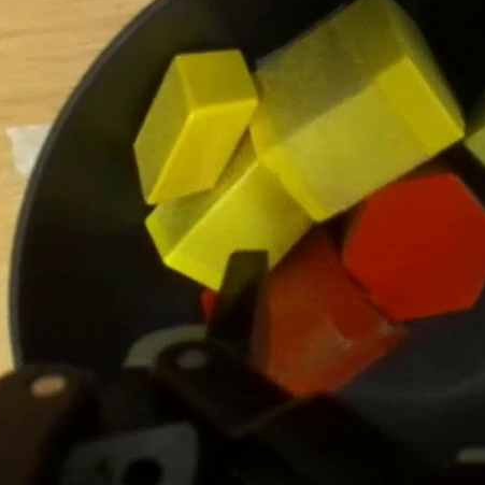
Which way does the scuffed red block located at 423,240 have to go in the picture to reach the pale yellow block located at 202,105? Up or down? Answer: Up.
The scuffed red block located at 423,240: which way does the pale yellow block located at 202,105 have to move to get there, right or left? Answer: Right.
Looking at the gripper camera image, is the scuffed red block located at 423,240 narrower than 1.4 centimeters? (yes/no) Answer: No.
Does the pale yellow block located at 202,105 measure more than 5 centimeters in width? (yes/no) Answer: No.
